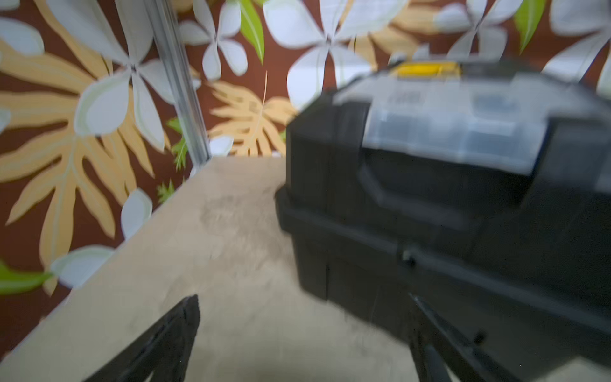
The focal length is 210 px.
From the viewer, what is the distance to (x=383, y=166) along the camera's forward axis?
0.119 meters

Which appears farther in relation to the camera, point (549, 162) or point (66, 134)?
point (66, 134)

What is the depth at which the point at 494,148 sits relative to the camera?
0.091 metres

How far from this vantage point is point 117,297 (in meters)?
0.231

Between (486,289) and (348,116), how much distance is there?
10.7cm

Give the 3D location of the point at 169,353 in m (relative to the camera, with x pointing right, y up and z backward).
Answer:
(-0.048, -0.056, -0.077)

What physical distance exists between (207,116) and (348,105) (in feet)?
1.620

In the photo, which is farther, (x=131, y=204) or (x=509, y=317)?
(x=131, y=204)

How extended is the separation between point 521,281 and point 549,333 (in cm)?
2.2

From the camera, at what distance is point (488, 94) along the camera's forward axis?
0.112 meters

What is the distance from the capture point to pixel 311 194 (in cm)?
14.9

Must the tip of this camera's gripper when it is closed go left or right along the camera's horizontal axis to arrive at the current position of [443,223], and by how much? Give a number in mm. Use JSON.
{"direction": "right", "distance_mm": 72}

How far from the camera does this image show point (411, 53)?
1.390 ft

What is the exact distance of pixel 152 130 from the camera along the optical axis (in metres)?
0.408

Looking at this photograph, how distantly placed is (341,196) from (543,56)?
1.840 ft

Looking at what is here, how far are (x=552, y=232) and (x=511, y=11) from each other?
50.3cm

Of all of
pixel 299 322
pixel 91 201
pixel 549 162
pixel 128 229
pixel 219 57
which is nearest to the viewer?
pixel 549 162

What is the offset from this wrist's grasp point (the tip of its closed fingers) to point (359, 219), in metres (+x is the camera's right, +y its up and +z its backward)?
(0.035, 0.032, -0.040)

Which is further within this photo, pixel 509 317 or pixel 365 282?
pixel 365 282

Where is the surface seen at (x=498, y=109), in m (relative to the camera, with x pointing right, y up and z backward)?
(0.087, 0.032, -0.095)

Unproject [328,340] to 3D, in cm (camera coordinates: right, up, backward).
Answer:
(2.2, -12.7, -19.0)

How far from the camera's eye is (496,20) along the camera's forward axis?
388 mm

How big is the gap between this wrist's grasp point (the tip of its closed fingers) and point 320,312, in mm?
132

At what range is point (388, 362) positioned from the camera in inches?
6.89

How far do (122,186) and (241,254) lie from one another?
24.3 centimetres

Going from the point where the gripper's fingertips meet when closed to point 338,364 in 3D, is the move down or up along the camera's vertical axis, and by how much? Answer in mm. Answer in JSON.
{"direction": "down", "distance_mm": 85}

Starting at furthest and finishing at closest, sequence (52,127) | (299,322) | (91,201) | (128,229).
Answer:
(128,229), (91,201), (52,127), (299,322)
